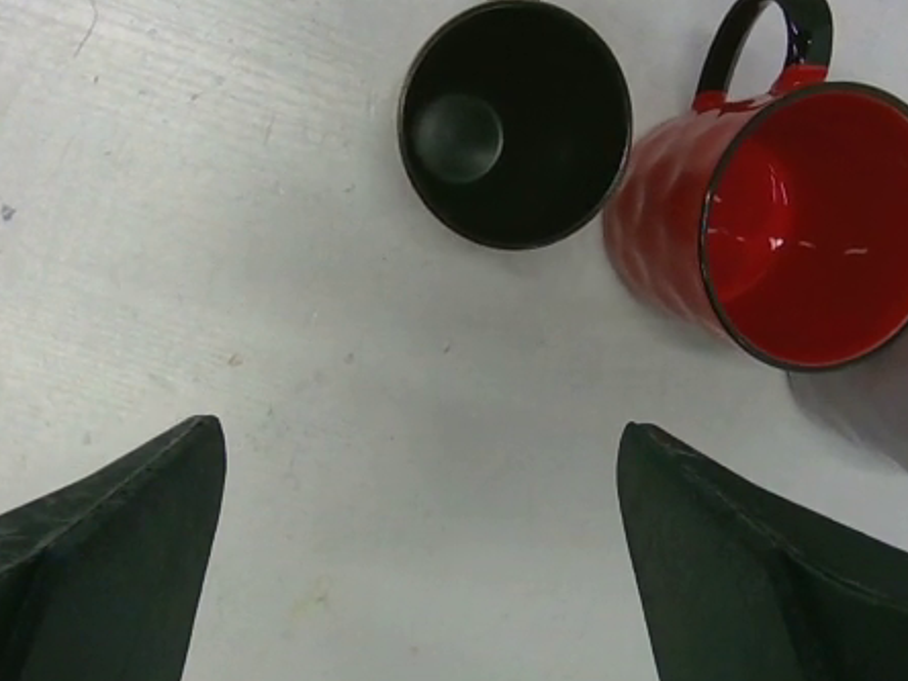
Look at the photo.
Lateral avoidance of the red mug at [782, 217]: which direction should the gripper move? left
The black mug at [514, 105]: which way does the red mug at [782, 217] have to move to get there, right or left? left
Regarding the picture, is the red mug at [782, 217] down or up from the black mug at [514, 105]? down
